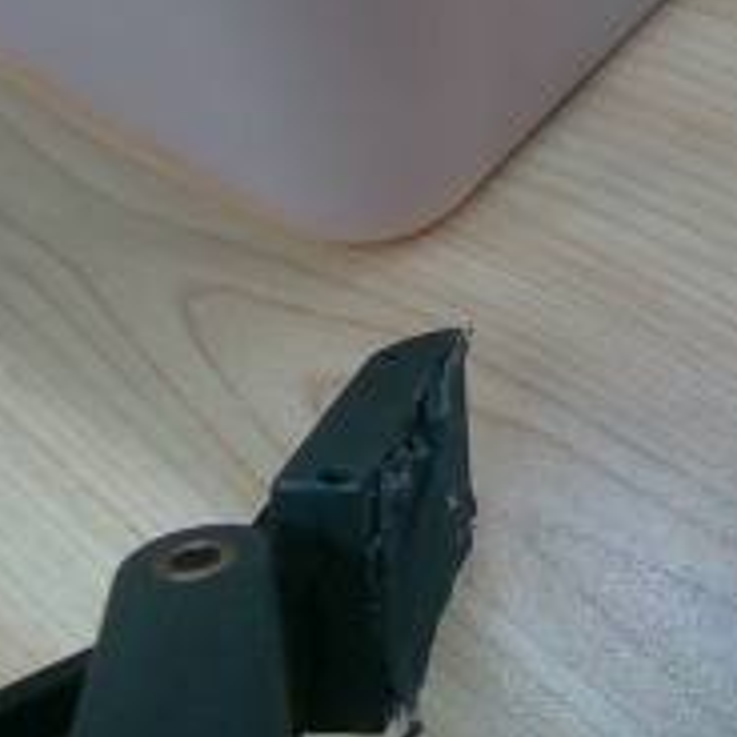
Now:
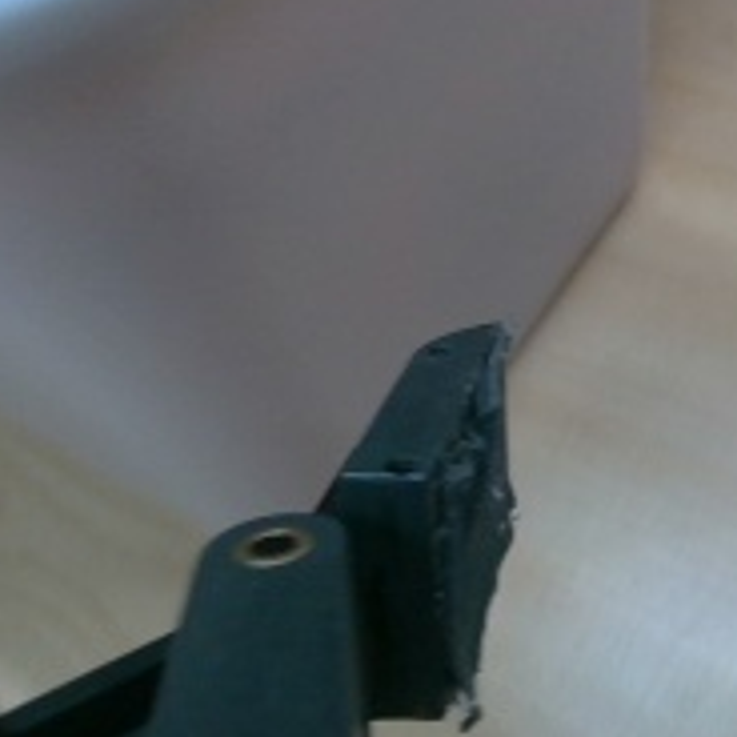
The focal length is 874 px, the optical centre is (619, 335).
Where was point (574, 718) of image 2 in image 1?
[680, 450]
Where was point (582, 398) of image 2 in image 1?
[699, 106]
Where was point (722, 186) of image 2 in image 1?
out of view
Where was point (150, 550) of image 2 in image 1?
[151, 215]
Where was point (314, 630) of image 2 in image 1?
on the gripper
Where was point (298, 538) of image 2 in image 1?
on the gripper
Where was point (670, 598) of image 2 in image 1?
out of view
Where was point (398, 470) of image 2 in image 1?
on the gripper
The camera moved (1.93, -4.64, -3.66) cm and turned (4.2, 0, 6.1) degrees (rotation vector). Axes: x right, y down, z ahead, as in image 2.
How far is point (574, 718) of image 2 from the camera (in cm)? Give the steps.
In image 1: (680, 450)
Lens distortion: small
With the camera's turn undone = (680, 450) rotated by (-4.2, 0, -6.1) degrees = (696, 509)
Disparity in y = 509 − 718 = -209 px
Pixels from centre = 509 − 335 = 174 px
Depth = (focal length × move down − pixels from centre × move ahead) / disparity = (874 × (-4.64) − 174 × (-3.66)) / (-209) = (-4055.36 − (-636.84)) / (-209) = -3418.52 / (-209) = 16.4 cm
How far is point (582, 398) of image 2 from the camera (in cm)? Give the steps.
In image 1: (699, 106)
Lens distortion: small
With the camera's turn undone = (699, 106) rotated by (-4.2, 0, -6.1) degrees = (677, 166)
Disparity in y = 166 − 398 = -232 px
Pixels from centre = 166 − 335 = -169 px
Depth = (focal length × move down − pixels from centre × move ahead) / disparity = (874 × (-4.64) − (-169) × (-3.66)) / (-232) = (-4055.36 − 618.54) / (-232) = -4673.9 / (-232) = 20.1 cm
